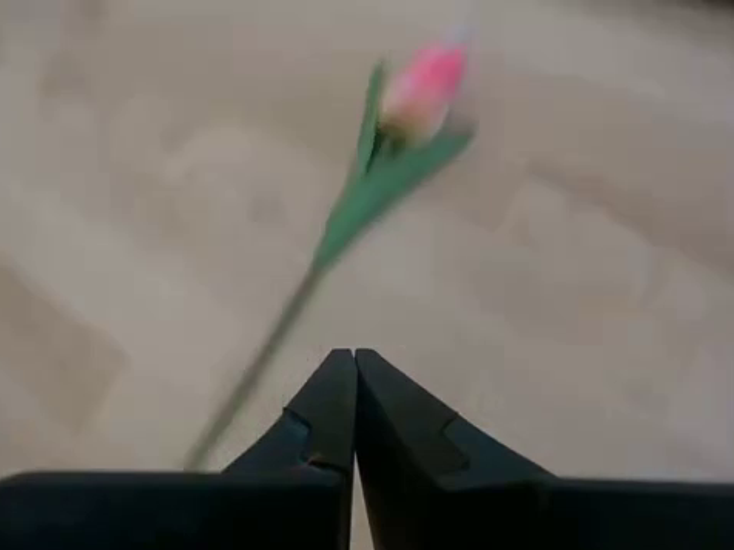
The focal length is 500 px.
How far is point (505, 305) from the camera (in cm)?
22.4
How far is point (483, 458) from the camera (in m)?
0.061
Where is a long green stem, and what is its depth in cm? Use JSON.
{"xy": [216, 425], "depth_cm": 23.5}
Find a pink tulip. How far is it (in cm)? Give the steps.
Pixel: (424, 85)
Edge pixels: (397, 74), (452, 101)
Size in pixels = sqrt((452 - 397)^2 + (101 - 74)^2) = 61 px
Physical size ≈ 2.9 cm
Distance = focal length * physical size / size in pixels = 500 * 2.9 / 61 = 23.8 cm
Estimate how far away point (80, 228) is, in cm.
29.0
